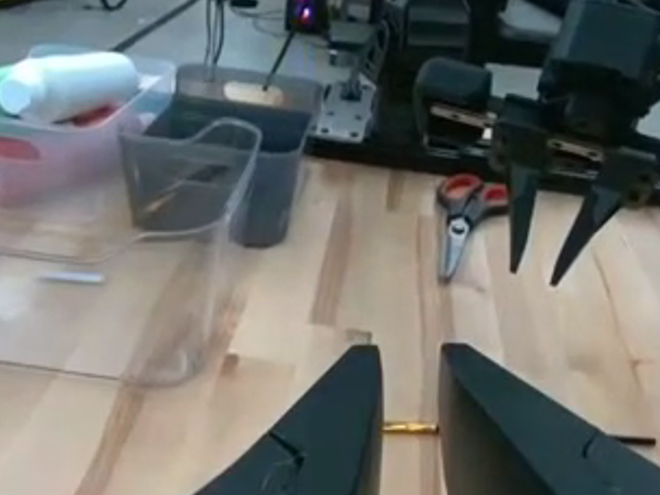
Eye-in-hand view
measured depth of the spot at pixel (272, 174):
20.1 in
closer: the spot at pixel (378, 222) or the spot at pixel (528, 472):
the spot at pixel (528, 472)
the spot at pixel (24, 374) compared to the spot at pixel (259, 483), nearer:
the spot at pixel (259, 483)
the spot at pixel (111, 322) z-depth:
17.4 in
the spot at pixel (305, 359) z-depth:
17.2 in
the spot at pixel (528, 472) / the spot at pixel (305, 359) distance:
14.7 in
